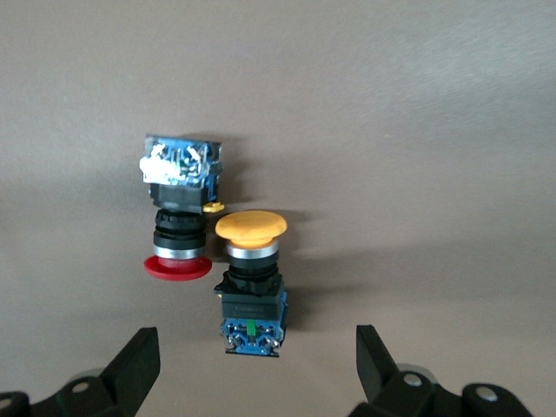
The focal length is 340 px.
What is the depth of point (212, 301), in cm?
22.4
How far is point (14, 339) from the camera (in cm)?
25.5
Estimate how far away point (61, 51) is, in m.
0.200
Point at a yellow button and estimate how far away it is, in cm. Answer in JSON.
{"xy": [252, 229], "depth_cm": 17.6}
